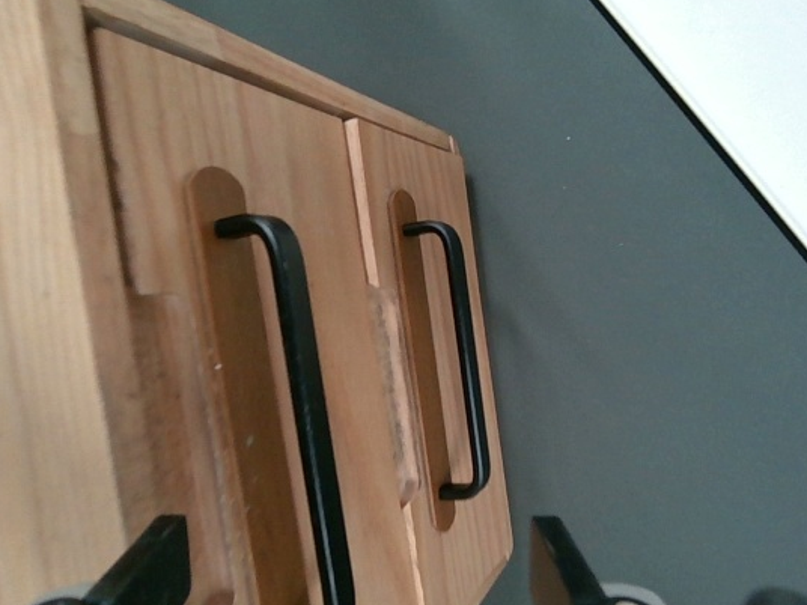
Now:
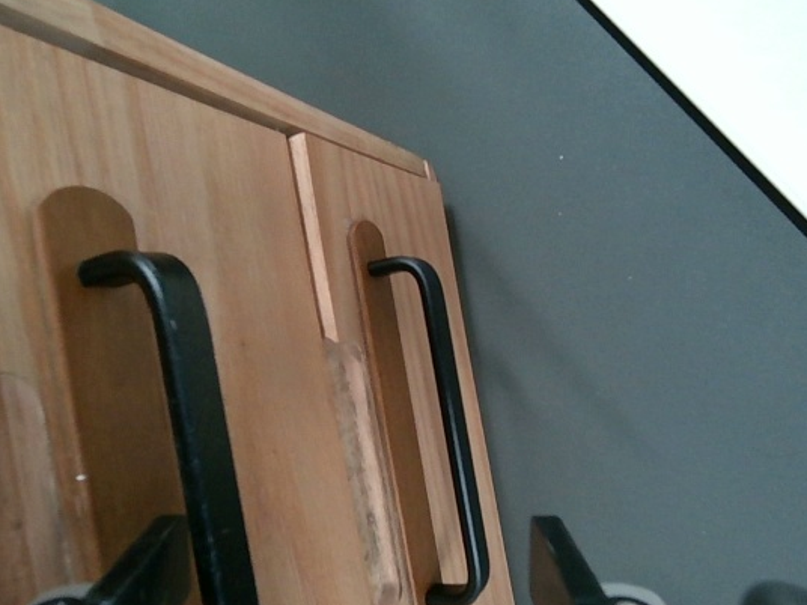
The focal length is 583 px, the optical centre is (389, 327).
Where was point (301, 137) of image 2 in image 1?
[354, 122]
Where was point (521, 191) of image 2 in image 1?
[532, 166]
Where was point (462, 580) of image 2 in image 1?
[468, 480]
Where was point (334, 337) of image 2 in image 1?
[376, 284]
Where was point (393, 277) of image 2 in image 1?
[422, 237]
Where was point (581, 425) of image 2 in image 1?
[573, 368]
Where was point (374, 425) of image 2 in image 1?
[403, 355]
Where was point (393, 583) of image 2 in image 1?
[414, 478]
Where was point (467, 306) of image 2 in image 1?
[481, 264]
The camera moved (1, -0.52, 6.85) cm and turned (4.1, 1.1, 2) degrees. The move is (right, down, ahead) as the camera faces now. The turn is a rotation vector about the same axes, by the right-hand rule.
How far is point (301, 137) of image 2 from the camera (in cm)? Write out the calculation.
Same point in image 1: (354, 122)
Lens distortion: small
Without the rotation = (354, 122) rotated by (-4.1, -1.1, -2) degrees = (337, 169)
Parallax in x = 337 - 301 = 36 px
Pixels from centre = 337 - 389 = -52 px
Depth = (focal length · move right - pixels from centre · move ahead) / parallax = (583 · 1 - (-52) · 6.85) / 36 = (583 - (-356.2)) / 36 = 939.2 / 36 = 26.1 cm
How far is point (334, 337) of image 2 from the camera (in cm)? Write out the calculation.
Same point in image 1: (376, 284)
Lens distortion: small
Without the rotation = (376, 284) rotated by (-4.1, -1.1, -2) degrees = (364, 326)
Parallax in x = 364 - 334 = 30 px
Pixels from centre = 364 - 389 = -25 px
Depth = (focal length · move right - pixels from centre · move ahead) / parallax = (583 · 1 - (-25) · 6.85) / 30 = (583 - (-171.25)) / 30 = 754.25 / 30 = 25.1 cm
